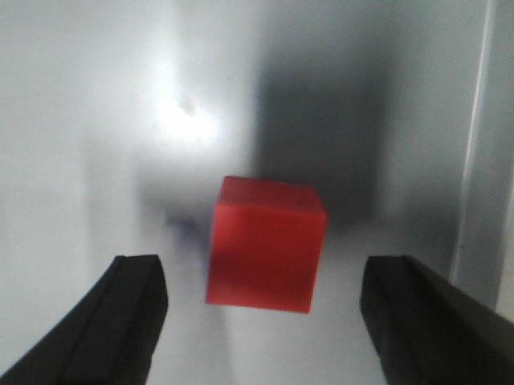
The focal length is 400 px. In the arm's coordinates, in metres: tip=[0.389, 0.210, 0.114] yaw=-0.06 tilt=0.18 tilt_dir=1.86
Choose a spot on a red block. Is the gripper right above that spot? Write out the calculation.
Red block: pixel (268, 228)
Spot straight below the gripper: (258, 266)
Gap right in the picture ≈ 0.003 m
Gap up in the picture ≈ 0.013 m
Picture right, in the arm's axes = (cos(yaw), sin(yaw)) = (cos(-0.06), sin(-0.06)) = (0.998, -0.060)
Picture up, in the arm's axes = (-sin(yaw), cos(yaw)) = (0.060, 0.998)
Move = gap right × picture right + gap up × picture up = 0.003 × (0.998, -0.060) + 0.013 × (0.060, 0.998) = (0.004, 0.013) m
Target = tip + move = (0.389, 0.210) + (0.004, 0.013) = (0.393, 0.223) m
Distance to move = √(0.004² + 0.013²) = 0.014 m
Lined up (within 0.02 m)? 0.014 < 0.02, so yes
